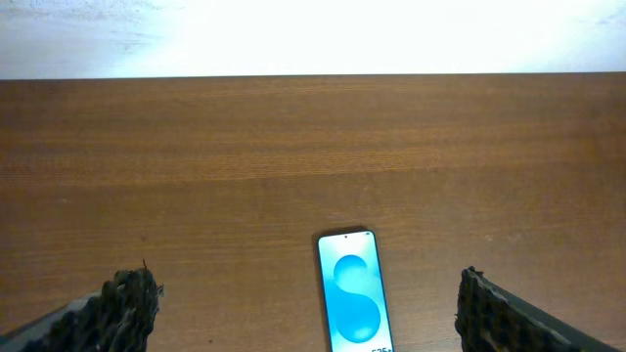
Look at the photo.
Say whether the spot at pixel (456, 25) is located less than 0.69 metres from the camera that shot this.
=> yes
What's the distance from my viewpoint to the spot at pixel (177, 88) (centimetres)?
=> 43.6 centimetres
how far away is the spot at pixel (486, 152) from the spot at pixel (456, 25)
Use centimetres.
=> 18.9 centimetres
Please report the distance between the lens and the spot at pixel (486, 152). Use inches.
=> 18.4 inches
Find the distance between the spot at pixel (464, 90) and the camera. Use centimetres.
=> 48.7 centimetres
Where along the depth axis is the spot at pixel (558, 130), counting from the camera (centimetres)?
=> 49.0 centimetres
